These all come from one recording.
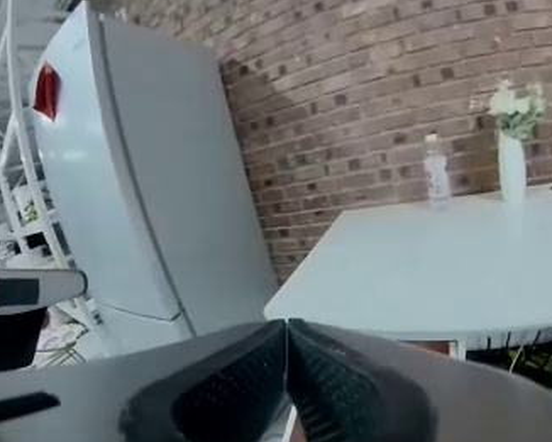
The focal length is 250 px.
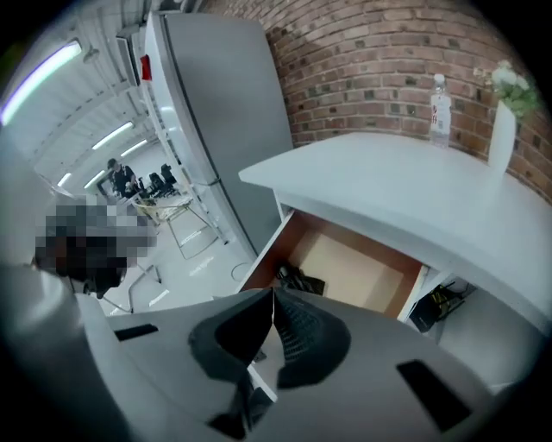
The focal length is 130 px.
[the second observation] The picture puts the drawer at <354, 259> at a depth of 27.7 centimetres.
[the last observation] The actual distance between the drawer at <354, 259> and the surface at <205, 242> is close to 137.7 centimetres.
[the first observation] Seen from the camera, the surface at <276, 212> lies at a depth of 106.7 centimetres.
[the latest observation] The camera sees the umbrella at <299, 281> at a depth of 28.3 centimetres.
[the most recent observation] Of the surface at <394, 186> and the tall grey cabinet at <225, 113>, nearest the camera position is the surface at <394, 186>.
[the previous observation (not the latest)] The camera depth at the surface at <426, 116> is 69.4 centimetres.
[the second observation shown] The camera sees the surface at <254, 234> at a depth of 71.6 centimetres.
